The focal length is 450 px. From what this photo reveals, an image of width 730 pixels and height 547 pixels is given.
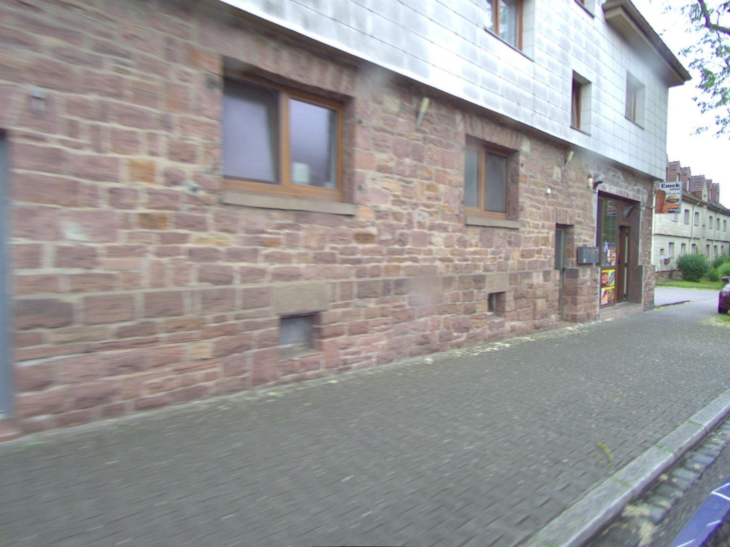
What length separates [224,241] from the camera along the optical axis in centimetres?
424

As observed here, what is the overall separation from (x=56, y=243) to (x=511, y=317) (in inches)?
260

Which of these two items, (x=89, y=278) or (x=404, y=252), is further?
(x=404, y=252)

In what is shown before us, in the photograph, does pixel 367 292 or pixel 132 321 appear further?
pixel 367 292

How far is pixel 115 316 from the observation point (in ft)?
11.5

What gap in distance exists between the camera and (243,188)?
4.59 meters

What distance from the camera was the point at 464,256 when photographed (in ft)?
22.7

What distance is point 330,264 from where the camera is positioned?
16.9 feet

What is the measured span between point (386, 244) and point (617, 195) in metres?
8.94

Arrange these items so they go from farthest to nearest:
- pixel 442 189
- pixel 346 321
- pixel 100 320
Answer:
pixel 442 189 → pixel 346 321 → pixel 100 320

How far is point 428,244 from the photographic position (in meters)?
6.31

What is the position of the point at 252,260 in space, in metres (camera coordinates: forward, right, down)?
(4.46, -1.11, -0.13)

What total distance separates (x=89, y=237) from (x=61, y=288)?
16.4 inches

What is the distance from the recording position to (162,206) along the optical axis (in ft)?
12.6

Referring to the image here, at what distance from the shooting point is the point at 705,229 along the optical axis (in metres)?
40.1

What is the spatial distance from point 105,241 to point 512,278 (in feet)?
20.3

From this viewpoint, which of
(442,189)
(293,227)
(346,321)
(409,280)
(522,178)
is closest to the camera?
(293,227)

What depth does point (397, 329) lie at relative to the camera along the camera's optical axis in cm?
582

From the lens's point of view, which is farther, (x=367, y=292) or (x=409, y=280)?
(x=409, y=280)

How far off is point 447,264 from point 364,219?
5.87 ft

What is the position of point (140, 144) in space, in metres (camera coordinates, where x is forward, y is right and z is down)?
(3.71, -1.84, -1.02)

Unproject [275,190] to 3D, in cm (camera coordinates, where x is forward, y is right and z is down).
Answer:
(487, -96, -86)

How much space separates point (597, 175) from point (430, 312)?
6569 millimetres
